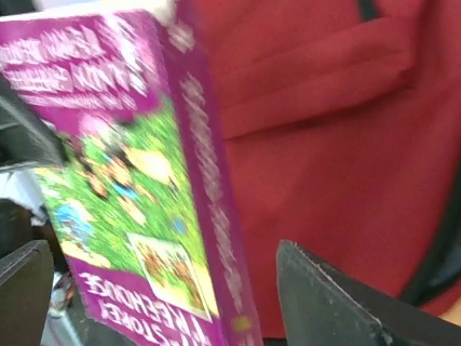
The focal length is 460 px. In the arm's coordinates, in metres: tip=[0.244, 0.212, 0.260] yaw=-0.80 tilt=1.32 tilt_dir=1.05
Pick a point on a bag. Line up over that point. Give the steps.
Bag: pixel (395, 45)
Spot straight below the gripper: (430, 299)
Error right in the image ≈ 0.031 m, ignoring height (the point only appears left of the landing spot because of the viewpoint)
Error up in the image ≈ 0.147 m
Image right, in the arm's axes = (cos(yaw), sin(yaw)) = (cos(-0.80), sin(-0.80)) = (0.697, -0.717)
Image up, in the arm's axes = (-sin(yaw), cos(yaw)) = (0.717, 0.697)
Move = error right · image right + error up · image up = 0.031 · (0.697, -0.717) + 0.147 · (0.717, 0.697) = (0.127, 0.080) m
Goal = tip + move = (0.244, 0.212) + (0.127, 0.080) = (0.371, 0.292) m
Length of the move = √(0.127² + 0.080²) = 0.150 m
Lined up to begin with (within 0.02 m)? 0.150 ≥ 0.02, so no
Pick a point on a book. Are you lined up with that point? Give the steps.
Book: pixel (99, 62)
Spot straight below the gripper: (430, 299)
Error right in the image ≈ -0.010 m
Error up in the image ≈ 0.070 m
Image right, in the arm's axes = (cos(yaw), sin(yaw)) = (cos(-0.80), sin(-0.80)) = (0.697, -0.717)
Image up, in the arm's axes = (-sin(yaw), cos(yaw)) = (0.717, 0.697)
Move = error right · image right + error up · image up = -0.010 · (0.697, -0.717) + 0.070 · (0.717, 0.697) = (0.043, 0.056) m
Goal = tip + move = (0.244, 0.212) + (0.043, 0.056) = (0.287, 0.268) m
Length of the move = √(0.043² + 0.056²) = 0.071 m
Lined up (within 0.02 m)? 0.071 ≥ 0.02, so no
